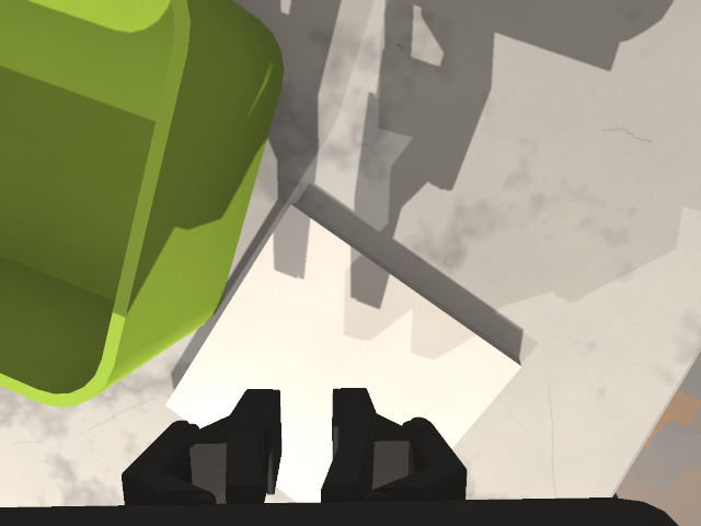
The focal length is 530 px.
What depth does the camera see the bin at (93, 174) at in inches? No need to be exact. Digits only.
8

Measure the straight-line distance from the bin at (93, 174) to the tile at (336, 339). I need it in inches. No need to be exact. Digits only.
4

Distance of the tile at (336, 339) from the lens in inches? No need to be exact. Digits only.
7

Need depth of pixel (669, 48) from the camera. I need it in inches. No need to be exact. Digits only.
6

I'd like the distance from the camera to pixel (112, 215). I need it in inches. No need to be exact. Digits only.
8

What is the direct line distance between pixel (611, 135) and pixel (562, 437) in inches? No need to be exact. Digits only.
4

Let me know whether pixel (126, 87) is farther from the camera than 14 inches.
No.

